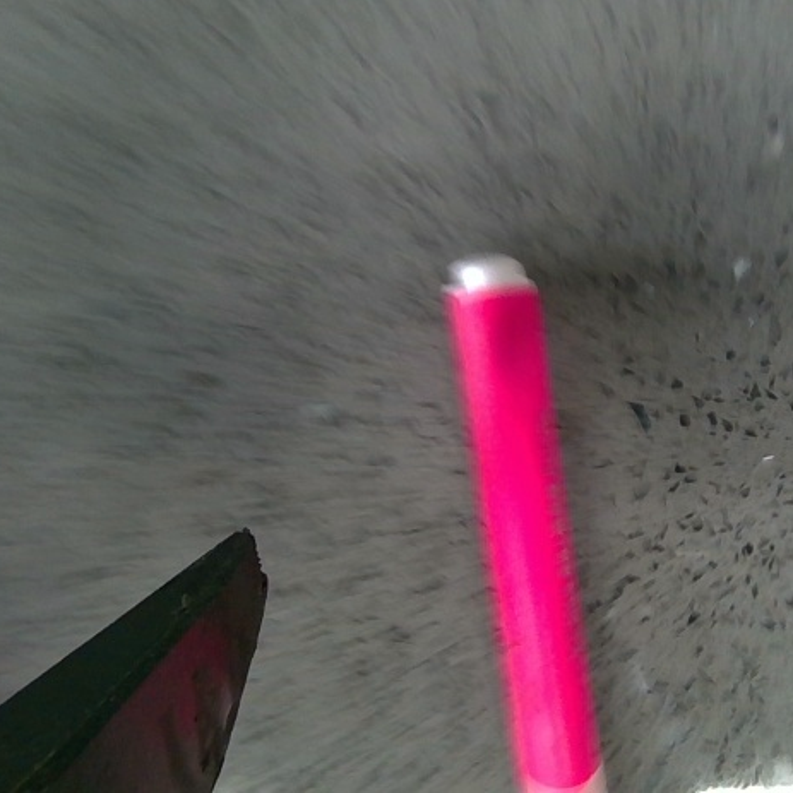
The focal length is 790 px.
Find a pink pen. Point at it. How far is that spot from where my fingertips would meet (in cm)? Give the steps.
Where the fingertips would meet: pixel (555, 571), depth ≈ 10.0 cm
Pink pen: pixel (495, 314), depth ≈ 13.3 cm
Forward = object depth − fingertip depth = 13.3 − 10.0 = 3.3 cm
Right of the fingertips ≈ -0.8 cm
Down from the fingertips ≈ -3.6 cm
Total distance = √(forward² + right² + down²) = √(3.3² + (-0.8)² + (-3.6)²) = 4.9 cm
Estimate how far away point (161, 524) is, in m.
0.15
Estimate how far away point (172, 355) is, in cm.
15.3
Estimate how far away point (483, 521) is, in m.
0.15
